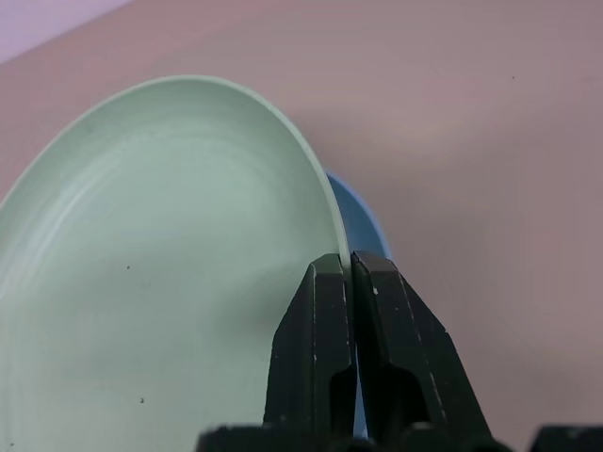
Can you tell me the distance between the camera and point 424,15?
0.268 metres

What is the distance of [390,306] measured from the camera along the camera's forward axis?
0.239 feet

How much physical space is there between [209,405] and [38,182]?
132mm

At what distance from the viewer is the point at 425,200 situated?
0.199 m

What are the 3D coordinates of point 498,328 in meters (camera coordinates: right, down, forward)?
(0.085, 0.043, 0.157)

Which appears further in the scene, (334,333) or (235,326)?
(235,326)

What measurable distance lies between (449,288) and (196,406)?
11.8 centimetres

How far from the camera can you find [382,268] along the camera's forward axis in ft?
0.273

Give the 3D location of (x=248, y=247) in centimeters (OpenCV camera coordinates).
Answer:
(-1.7, 0.7, 13.0)

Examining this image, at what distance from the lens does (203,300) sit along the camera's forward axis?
132mm

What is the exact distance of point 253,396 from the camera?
115 mm

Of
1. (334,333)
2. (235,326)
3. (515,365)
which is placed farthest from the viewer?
(515,365)

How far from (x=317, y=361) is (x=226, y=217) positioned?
0.086 metres

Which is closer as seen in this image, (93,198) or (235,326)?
(235,326)

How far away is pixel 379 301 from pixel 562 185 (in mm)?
162

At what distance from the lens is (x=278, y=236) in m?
0.125

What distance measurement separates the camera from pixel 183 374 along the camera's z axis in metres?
0.129

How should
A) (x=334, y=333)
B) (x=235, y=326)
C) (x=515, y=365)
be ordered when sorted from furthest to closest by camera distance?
(x=515, y=365) → (x=235, y=326) → (x=334, y=333)

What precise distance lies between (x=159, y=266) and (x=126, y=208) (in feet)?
0.121

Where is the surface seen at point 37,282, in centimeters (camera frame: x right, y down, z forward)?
(-12.3, 2.6, 17.3)

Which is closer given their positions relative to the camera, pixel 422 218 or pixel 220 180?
pixel 220 180

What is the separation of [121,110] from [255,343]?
118mm

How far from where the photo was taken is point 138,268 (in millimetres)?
155
